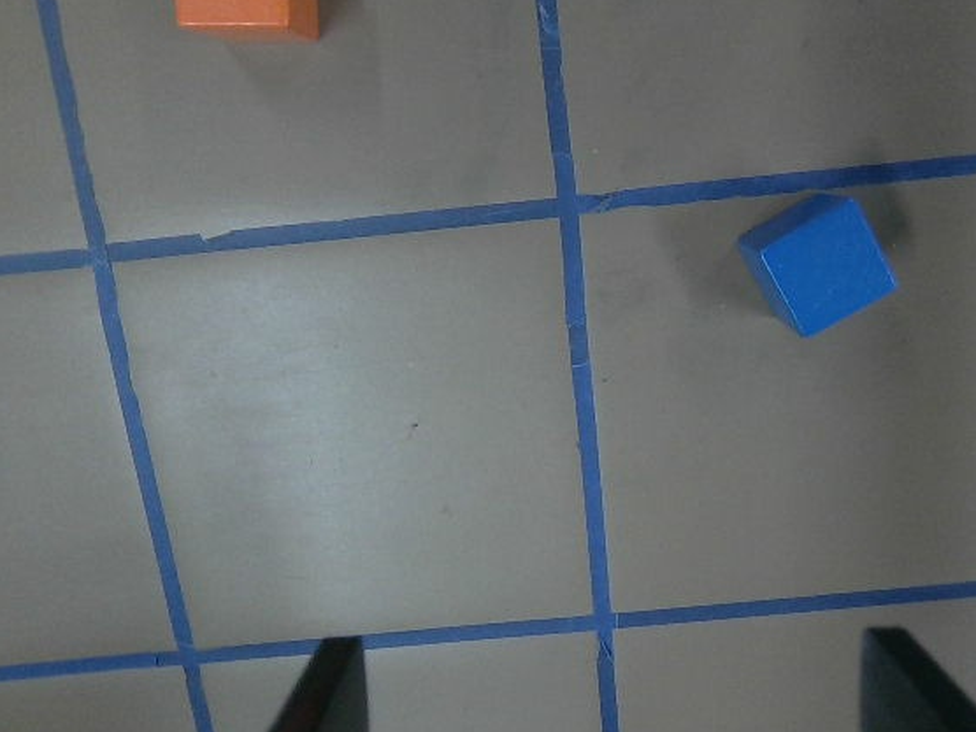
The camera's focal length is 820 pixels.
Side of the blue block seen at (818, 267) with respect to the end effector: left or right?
right
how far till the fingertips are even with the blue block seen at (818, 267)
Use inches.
8.8
